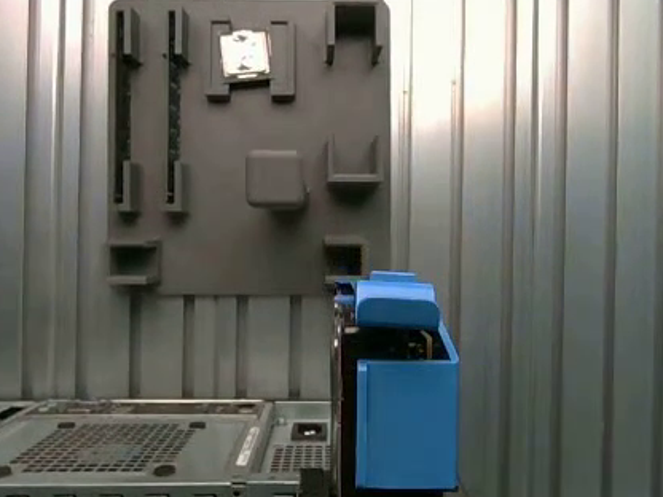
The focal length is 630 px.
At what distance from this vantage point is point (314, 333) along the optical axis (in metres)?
0.47

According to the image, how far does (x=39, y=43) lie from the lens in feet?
1.56

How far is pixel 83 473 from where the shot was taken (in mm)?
312

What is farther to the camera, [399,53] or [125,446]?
[399,53]

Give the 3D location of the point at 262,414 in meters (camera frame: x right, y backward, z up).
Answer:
(-0.046, -0.425, -0.112)

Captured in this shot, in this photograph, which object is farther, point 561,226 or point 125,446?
point 561,226

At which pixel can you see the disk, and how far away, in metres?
[405, 402], 0.115 metres

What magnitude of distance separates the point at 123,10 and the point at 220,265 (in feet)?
0.63

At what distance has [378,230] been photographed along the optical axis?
0.47 m

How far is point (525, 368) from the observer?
18.69 inches

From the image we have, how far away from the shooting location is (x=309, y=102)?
1.533 feet

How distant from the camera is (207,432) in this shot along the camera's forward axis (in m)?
0.38

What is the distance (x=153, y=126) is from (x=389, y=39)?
0.19 metres

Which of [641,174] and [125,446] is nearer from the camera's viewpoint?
[125,446]

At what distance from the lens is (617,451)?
474 mm

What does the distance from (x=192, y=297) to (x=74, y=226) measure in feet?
0.34

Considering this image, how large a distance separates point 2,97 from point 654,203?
19.72 inches

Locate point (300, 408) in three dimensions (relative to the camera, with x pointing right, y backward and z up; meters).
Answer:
(-0.023, -0.461, -0.117)
